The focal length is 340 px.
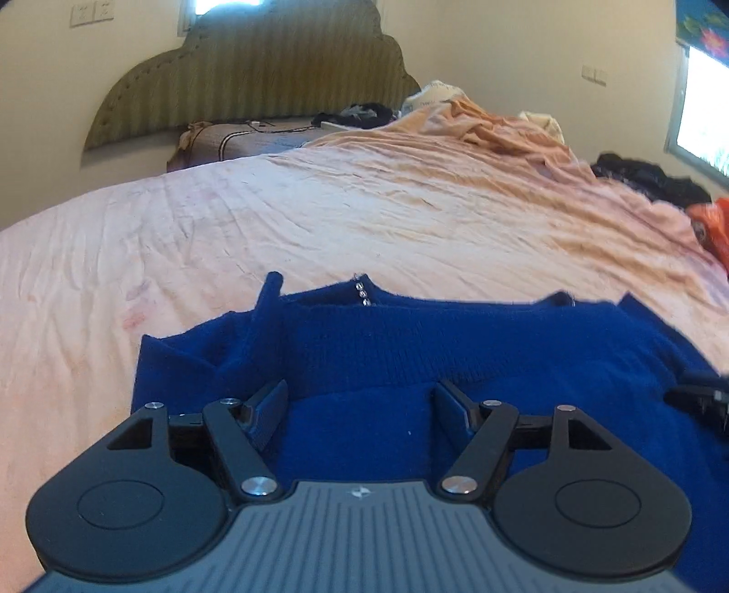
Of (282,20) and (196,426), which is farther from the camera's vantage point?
(282,20)

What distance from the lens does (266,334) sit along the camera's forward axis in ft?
0.50

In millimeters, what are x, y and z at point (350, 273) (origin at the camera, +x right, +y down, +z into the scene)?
(-6, -25, 254)

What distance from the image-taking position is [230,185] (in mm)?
394

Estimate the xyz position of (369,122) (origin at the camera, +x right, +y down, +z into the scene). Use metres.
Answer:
(0.037, -0.637, 1.071)

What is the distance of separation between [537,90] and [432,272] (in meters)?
2.25

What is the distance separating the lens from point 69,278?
19.9 centimetres

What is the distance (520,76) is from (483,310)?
2334 mm

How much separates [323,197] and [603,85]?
2240 mm

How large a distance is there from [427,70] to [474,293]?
2.42 m

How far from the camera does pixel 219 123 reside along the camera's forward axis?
1.16 meters

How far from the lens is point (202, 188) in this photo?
379 millimetres

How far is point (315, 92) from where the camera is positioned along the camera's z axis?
1432 mm

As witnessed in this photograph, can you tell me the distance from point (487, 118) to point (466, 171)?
1.326 feet

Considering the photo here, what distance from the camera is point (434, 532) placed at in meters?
0.05

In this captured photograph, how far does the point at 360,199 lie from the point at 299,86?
52.80 inches

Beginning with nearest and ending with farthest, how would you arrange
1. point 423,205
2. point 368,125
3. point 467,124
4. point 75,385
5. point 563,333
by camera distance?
point 75,385, point 563,333, point 423,205, point 467,124, point 368,125

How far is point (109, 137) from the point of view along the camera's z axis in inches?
33.12

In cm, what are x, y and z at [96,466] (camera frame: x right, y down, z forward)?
(-5.9, 3.6, 5.4)

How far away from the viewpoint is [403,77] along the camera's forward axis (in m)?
1.79

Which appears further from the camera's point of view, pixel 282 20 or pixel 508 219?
pixel 282 20

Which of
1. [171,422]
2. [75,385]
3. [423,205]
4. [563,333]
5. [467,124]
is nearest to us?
[171,422]
